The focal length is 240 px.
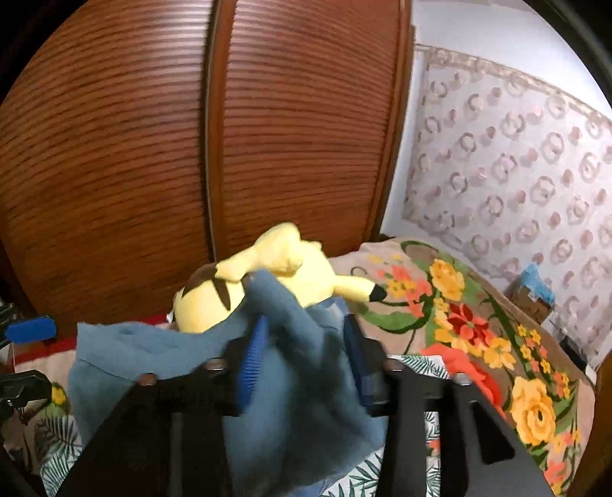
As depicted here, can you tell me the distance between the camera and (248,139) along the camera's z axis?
0.616 m

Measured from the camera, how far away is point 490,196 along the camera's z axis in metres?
1.225

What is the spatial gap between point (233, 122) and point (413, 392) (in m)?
0.698

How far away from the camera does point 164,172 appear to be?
0.566 meters

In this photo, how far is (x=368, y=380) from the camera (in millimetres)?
72

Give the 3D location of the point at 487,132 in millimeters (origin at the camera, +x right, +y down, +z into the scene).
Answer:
(1242, -875, 1076)

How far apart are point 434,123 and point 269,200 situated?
5.016ft

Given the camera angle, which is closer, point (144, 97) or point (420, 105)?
point (144, 97)

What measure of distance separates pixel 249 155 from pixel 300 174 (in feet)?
0.670

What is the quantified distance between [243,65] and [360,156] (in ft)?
1.903

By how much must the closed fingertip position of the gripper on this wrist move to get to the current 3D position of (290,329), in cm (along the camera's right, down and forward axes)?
(-0.8, -0.1, -0.7)

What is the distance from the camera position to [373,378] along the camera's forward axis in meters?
0.073

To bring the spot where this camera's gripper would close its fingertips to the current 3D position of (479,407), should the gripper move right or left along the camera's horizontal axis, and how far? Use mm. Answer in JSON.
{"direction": "right", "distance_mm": 55}

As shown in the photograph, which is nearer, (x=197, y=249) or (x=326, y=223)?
(x=197, y=249)

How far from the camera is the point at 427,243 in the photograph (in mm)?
1056

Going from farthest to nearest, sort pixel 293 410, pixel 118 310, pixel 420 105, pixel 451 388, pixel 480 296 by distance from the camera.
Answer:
pixel 420 105, pixel 480 296, pixel 118 310, pixel 293 410, pixel 451 388

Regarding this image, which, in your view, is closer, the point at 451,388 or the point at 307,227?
the point at 451,388

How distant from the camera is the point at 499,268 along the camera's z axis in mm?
1269

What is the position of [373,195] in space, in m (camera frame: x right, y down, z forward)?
(0.325, -0.308, 1.061)

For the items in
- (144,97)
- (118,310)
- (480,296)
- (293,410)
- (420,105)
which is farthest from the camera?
(420,105)

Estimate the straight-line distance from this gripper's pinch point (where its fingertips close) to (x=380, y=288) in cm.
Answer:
45.4

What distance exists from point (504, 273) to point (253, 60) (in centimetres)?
183.9

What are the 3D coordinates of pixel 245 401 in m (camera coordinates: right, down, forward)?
(-0.020, 0.048, 0.071)

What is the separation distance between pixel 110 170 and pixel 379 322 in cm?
86.6

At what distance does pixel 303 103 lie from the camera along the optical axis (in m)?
0.633

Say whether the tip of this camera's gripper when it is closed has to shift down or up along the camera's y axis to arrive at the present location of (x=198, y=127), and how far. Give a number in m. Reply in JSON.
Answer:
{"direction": "up", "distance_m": 0.414}

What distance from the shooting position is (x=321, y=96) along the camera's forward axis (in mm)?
648
